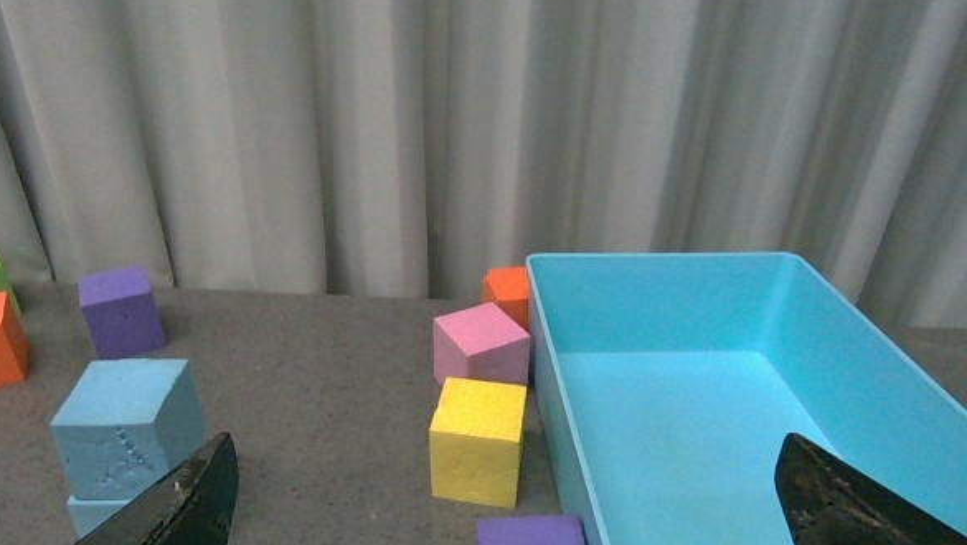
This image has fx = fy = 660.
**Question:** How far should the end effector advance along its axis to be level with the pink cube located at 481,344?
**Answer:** 353 millimetres

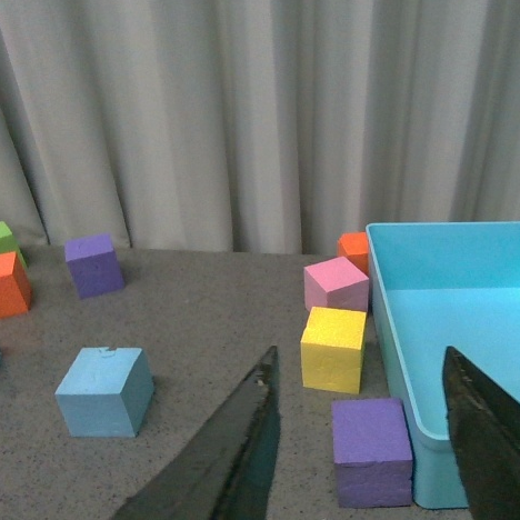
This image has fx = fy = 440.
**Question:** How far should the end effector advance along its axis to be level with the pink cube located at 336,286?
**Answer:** 352 millimetres

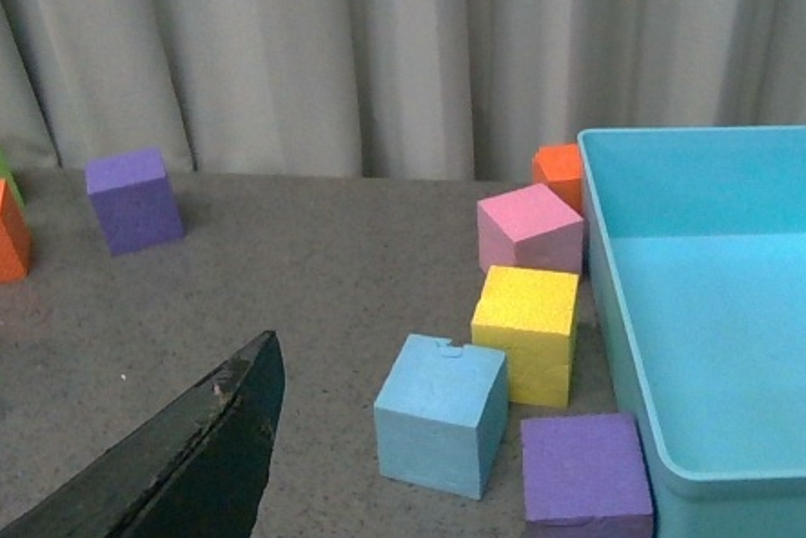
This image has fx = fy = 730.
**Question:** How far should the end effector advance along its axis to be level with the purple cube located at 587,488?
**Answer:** 147 millimetres

